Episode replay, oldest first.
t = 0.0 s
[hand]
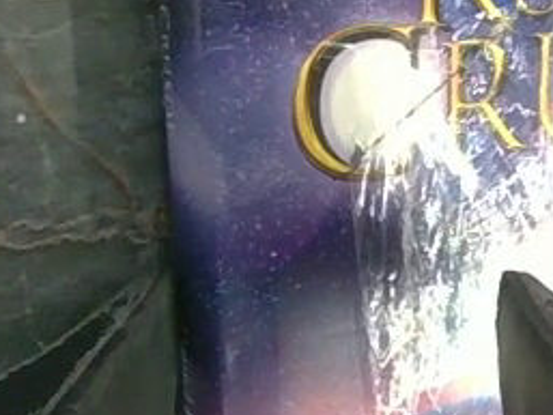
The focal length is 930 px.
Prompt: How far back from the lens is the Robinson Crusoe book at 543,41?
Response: 0.156 m.

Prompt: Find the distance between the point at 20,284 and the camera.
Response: 0.138 m.

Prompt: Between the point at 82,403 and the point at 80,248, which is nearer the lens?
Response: The point at 82,403.

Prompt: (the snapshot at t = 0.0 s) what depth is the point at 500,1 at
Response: 0.148 m.

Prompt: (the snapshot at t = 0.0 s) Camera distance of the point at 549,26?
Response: 0.156 m.

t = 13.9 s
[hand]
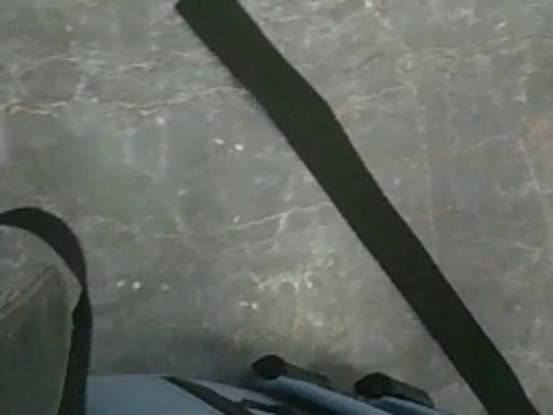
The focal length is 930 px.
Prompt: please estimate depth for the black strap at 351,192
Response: 0.465 m.

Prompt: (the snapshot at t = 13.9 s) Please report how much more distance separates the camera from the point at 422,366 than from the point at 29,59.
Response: 0.123 m.

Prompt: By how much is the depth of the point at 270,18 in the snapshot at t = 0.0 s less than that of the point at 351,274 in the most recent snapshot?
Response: 0.344 m.

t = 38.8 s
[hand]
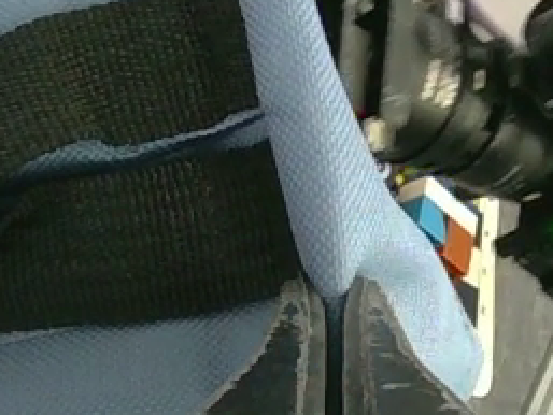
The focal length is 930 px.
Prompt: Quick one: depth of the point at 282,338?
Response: 0.111 m.

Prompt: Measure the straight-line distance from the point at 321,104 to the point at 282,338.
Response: 0.053 m.

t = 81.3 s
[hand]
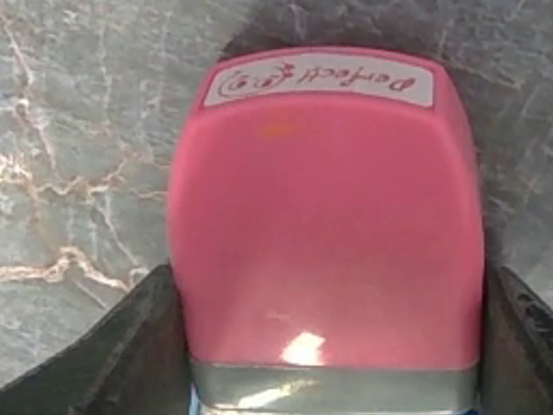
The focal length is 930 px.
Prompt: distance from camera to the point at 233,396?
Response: 0.137 m.

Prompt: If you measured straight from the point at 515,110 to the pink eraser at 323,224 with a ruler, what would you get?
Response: 0.033 m.

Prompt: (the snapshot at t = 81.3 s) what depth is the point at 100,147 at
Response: 0.145 m.

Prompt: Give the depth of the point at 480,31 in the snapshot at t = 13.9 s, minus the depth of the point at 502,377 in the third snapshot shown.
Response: -0.277 m.

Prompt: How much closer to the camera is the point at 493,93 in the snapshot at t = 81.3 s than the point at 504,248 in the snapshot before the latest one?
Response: 0.258 m.

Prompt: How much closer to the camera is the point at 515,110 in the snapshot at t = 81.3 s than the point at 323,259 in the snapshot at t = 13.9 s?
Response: 0.330 m.

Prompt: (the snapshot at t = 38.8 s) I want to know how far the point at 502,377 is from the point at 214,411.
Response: 0.724 m.

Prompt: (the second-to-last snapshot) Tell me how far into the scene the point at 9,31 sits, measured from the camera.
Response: 0.182 m.

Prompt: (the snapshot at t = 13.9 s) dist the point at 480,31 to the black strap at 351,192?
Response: 0.121 m.

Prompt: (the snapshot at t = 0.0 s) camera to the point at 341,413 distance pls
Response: 0.152 m.

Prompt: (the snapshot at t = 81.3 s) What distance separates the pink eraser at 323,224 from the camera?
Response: 0.122 m.

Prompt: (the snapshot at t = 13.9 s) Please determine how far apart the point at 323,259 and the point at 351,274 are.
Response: 0.020 m.

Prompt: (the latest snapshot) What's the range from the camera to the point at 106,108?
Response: 0.140 m.

